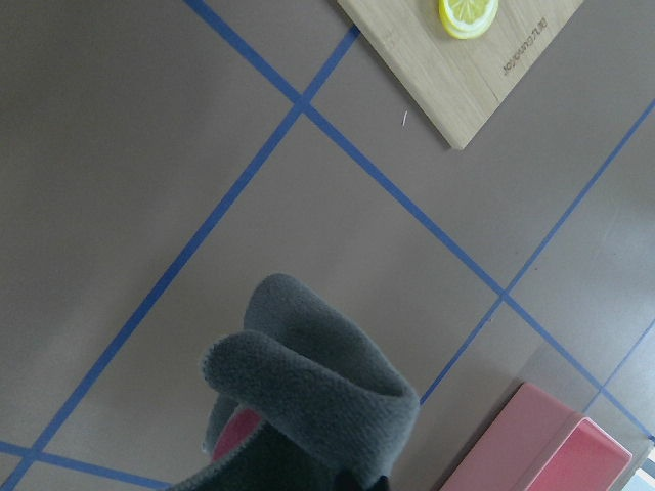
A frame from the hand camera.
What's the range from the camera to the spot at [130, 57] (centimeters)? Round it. 35 cm
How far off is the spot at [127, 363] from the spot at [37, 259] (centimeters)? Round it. 12 cm
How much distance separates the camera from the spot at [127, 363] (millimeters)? 433 mm
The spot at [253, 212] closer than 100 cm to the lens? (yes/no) yes
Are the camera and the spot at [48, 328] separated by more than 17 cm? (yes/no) yes
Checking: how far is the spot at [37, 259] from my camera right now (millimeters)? 368 mm
